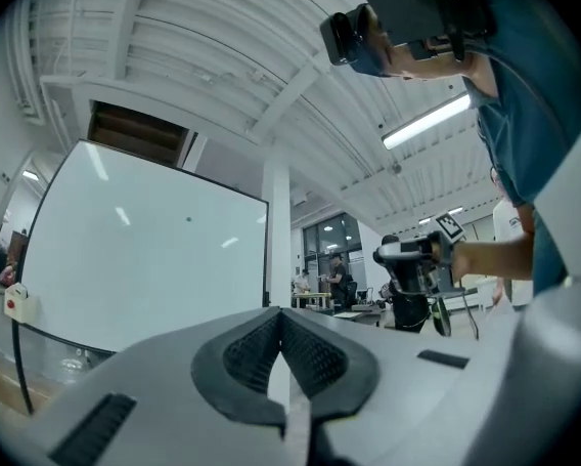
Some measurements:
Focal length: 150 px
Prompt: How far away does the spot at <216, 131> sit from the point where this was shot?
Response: 1.30 m

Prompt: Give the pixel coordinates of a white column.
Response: <278, 237>

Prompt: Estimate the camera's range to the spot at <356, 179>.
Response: 2.49 m

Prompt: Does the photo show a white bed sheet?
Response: nope

